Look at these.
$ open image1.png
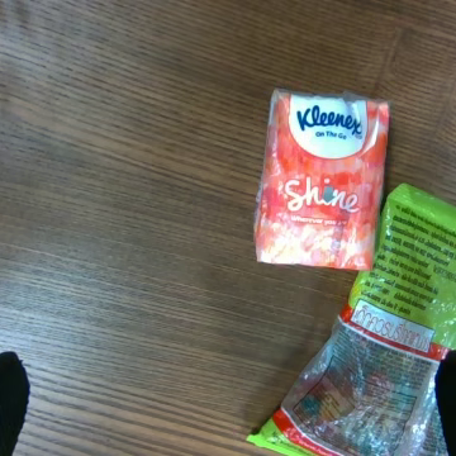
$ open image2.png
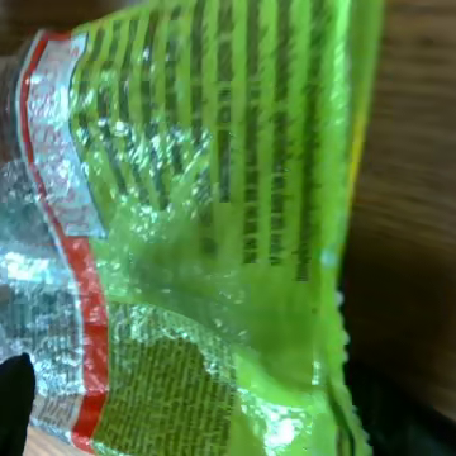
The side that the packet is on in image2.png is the left.
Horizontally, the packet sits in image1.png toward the right.
